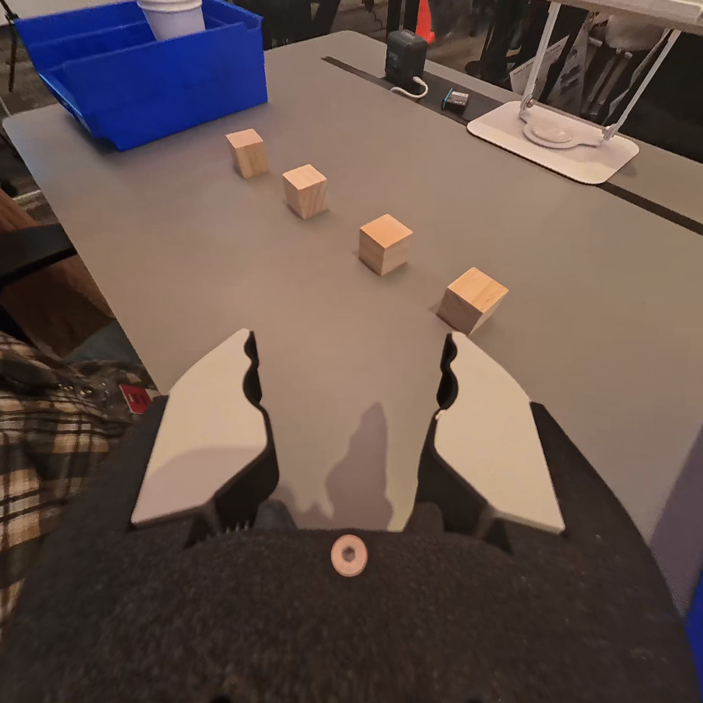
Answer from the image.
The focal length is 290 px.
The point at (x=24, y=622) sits 4.4 cm from the camera.
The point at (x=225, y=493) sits 6.2 cm from the camera.
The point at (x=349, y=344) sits 27.5 cm from the camera.
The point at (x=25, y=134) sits 46.1 cm from the camera.
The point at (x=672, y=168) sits 43.0 cm from the camera.
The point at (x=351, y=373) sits 26.0 cm from the camera.
